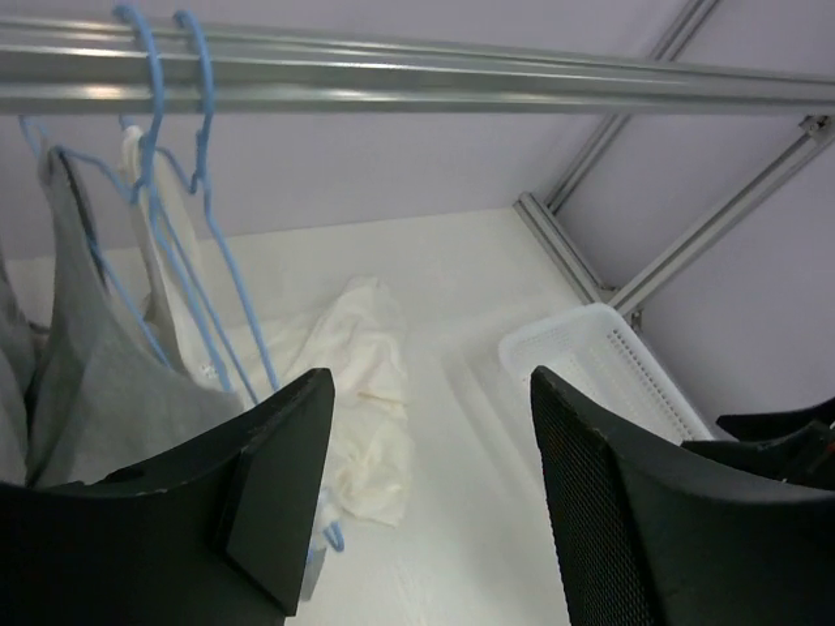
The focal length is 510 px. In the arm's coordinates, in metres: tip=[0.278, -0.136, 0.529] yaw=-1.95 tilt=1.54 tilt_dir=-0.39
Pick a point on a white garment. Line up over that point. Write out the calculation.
White garment: pixel (166, 312)
Where the gripper would land: (266, 614)
Offset right in the picture ≈ -0.139 m
Offset up in the picture ≈ 0.178 m
Picture right, in the arm's axes = (cos(yaw), sin(yaw)) = (cos(-1.95), sin(-1.95)) = (-0.370, -0.929)
Picture up, in the arm's axes = (-sin(yaw), cos(yaw)) = (0.929, -0.370)
Move = offset right · picture right + offset up · picture up = -0.139 · (-0.370, -0.929) + 0.178 · (0.929, -0.370) = (0.217, 0.063) m
Target = tip + move = (0.278, -0.136) + (0.217, 0.063) = (0.495, -0.073) m
Length of the move = √(0.217² + 0.063²) = 0.226 m
Lined up to begin with (within 0.02 m)? 0.226 ≥ 0.02, so no
